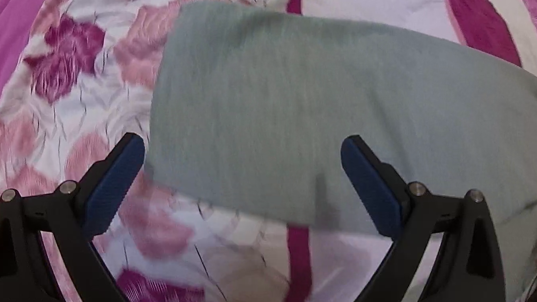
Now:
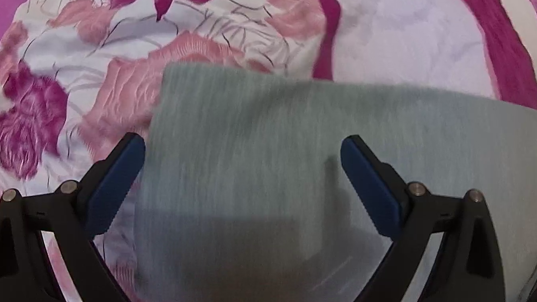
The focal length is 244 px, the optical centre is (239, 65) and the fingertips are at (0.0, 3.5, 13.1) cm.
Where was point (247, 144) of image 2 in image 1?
[238, 51]
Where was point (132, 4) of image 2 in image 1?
out of view
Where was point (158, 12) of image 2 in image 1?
out of view
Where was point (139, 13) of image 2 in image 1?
out of view
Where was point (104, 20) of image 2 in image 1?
out of view
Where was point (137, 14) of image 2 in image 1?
out of view
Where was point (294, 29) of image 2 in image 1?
out of view
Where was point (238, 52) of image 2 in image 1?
out of view
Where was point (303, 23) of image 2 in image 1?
out of view
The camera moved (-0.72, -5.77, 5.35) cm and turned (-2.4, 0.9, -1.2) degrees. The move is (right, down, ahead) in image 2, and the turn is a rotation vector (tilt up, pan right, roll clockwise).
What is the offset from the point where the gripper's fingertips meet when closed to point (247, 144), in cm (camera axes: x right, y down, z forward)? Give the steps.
In image 1: (238, 51)
Lens distortion: small
Without the rotation = (238, 51) rotated by (2.4, -0.9, 1.2) degrees = (235, 41)
Shift in y = 41 - 144 = -103 px
Pixels from centre = 41 - 65 = -24 px
Depth = (focal length * move down - pixels from centre * move ahead) / shift = (244 * (-5.77) - (-24) * 5.35) / (-103) = (-1407.88 - (-128.4)) / (-103) = -1279.48 / (-103) = 12.4 cm
Right of the camera ~ 0.4 cm
Down from the camera ~ 4.2 cm
From the fingertips = (right, down, depth) - fingertips = (0.4, 4.2, 12.4) - (0.0, 3.5, 13.1) = (0.4, 0.7, -0.7) cm
Would closing now pinch that exact spot? yes
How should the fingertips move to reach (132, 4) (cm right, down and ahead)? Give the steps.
In image 1: out of view, so can't triangulate
Depth by eye ~ 15.0 cm
Right of the camera ~ -7.2 cm
Down from the camera ~ -4.2 cm
From the fingertips = (right, down, depth) - fingertips = (-7.2, -4.2, 15.0) - (0.0, 3.5, 13.1) = (-7.2, -7.7, 1.9) cm
Would closing now pinch that exact spot? no
